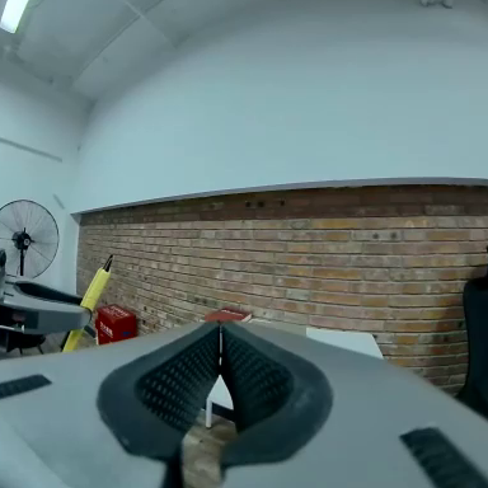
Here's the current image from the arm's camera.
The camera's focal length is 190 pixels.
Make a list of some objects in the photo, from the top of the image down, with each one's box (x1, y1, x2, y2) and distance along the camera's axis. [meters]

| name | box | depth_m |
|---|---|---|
| yellow tube | [62, 268, 111, 352] | 0.195 |
| red box | [95, 305, 137, 344] | 1.158 |

